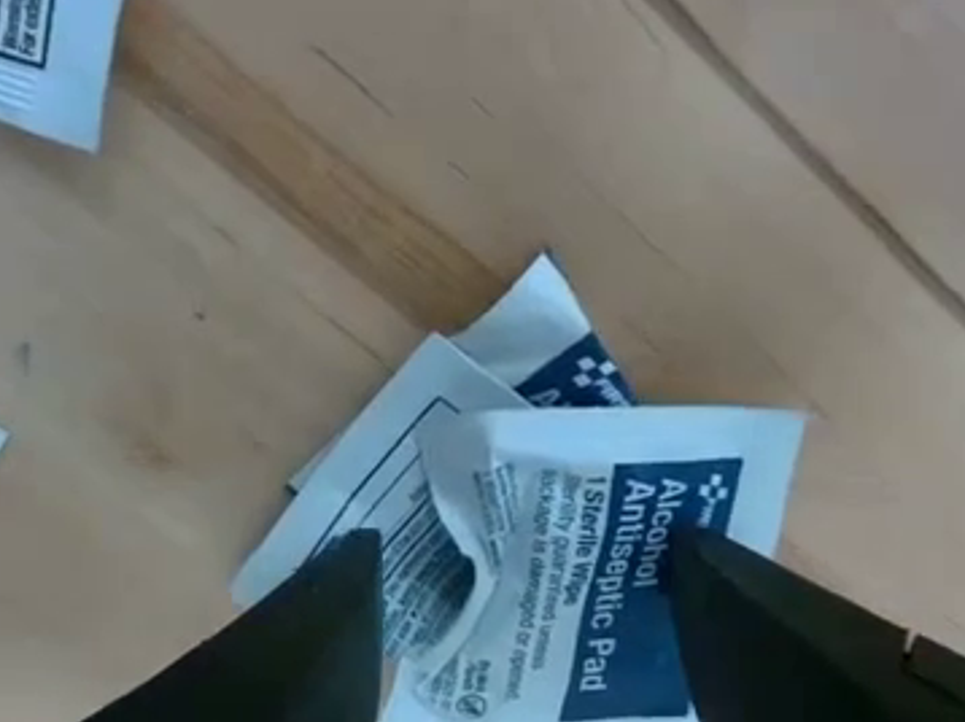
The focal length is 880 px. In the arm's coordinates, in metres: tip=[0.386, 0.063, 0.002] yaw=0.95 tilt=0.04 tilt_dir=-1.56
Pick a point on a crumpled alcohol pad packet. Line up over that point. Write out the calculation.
Crumpled alcohol pad packet: pixel (524, 529)
Where the gripper would land: (549, 580)
Offset right in the image ≈ -0.003 m
Offset up in the image ≈ 0.010 m
Image right, in the arm's axes = (cos(yaw), sin(yaw)) = (cos(0.95), sin(0.95)) = (0.582, 0.813)
Image up, in the arm's axes = (-sin(yaw), cos(yaw)) = (-0.813, 0.582)
Move = offset right × image right + offset up × image up = -0.003 × (0.582, 0.813) + 0.010 × (-0.813, 0.582) = (-0.010, 0.003) m
New position = tip + move = (0.386, 0.063) + (-0.010, 0.003) = (0.376, 0.066) m
Distance to move = √((-0.010)² + 0.003²) = 0.010 m
Lined up before the move (within 0.02 m)? 0.010 < 0.02, so yes
